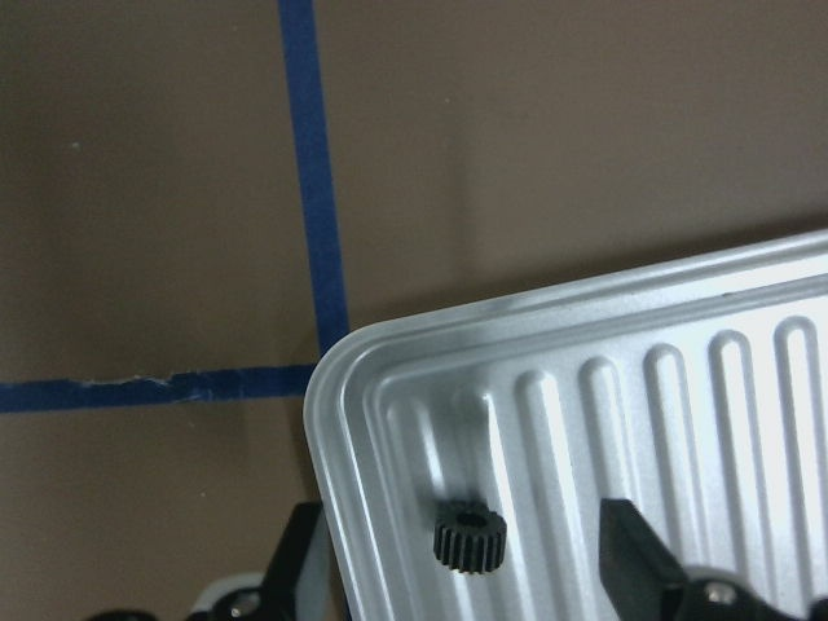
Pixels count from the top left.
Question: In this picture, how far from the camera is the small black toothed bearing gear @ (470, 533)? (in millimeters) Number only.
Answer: 175

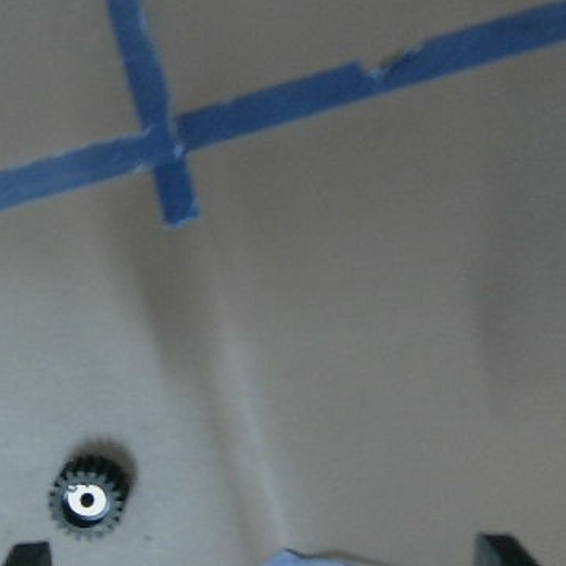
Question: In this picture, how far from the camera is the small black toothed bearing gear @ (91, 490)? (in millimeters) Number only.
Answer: 211

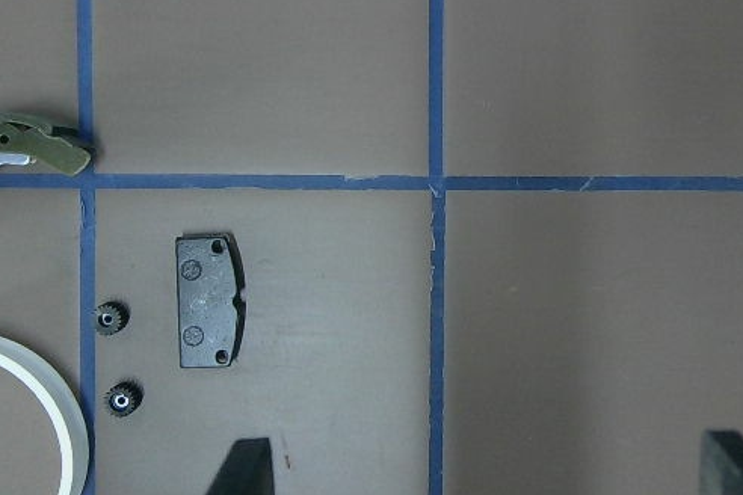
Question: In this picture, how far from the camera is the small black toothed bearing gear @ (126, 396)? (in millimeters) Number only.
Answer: 476

